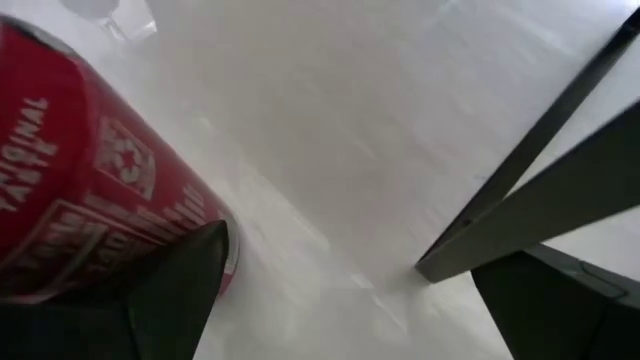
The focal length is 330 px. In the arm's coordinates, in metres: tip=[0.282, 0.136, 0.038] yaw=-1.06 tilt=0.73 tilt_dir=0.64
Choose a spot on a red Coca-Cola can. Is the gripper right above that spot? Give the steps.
Red Coca-Cola can: at (105, 198)
Going straight down, the gripper lands at: (354, 254)
Error right in the image ~ -0.048 m
Error up in the image ~ -0.003 m
Image right, in the arm's axes = (cos(yaw), sin(yaw)) = (cos(-1.06), sin(-1.06)) = (0.489, -0.872)
Image up, in the arm's axes = (-sin(yaw), cos(yaw)) = (0.872, 0.489)
Move = error right * image right + error up * image up = -0.048 * (0.489, -0.872) + (-0.003) * (0.872, 0.489) = (-0.026, 0.040) m
New position = tip + move = (0.282, 0.136) + (-0.026, 0.040) = (0.256, 0.176) m
Distance to move = sqrt((-0.026)**2 + 0.040**2) = 0.048 m
Lined up (within 0.02 m)? 0.048 >= 0.02, so no
